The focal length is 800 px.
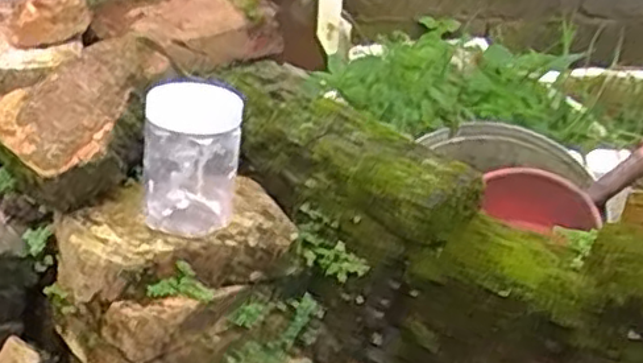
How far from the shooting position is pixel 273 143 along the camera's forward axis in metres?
0.879

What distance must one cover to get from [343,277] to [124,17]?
18.28 inches

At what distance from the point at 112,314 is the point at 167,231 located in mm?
92

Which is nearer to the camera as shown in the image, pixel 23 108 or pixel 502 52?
pixel 23 108

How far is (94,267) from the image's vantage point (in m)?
0.690

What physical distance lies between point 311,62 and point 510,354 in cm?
91.4

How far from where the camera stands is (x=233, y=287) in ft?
2.499

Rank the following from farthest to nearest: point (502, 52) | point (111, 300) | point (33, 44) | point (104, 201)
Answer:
point (502, 52), point (33, 44), point (104, 201), point (111, 300)

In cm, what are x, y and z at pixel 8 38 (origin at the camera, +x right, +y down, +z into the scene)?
(-36.3, -16.5, 92.0)

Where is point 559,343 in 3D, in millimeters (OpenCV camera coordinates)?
(219, 150, 747)

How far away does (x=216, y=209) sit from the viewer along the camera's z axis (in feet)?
2.640

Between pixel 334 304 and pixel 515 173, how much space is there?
377 mm

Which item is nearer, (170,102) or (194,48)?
(170,102)

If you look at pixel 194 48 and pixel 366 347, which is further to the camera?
pixel 194 48

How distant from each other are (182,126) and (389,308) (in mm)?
283

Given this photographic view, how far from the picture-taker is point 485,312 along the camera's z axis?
76.5cm

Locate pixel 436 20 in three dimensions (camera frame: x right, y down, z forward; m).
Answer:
(0.256, -0.357, 1.798)

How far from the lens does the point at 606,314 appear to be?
0.723 meters

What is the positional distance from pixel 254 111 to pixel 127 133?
0.171 metres

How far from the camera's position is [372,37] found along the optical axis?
180.4 centimetres

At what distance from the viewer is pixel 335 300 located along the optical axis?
0.822m

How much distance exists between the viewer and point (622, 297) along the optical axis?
71.8cm

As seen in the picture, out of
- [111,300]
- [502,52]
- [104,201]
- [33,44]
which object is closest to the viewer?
[111,300]
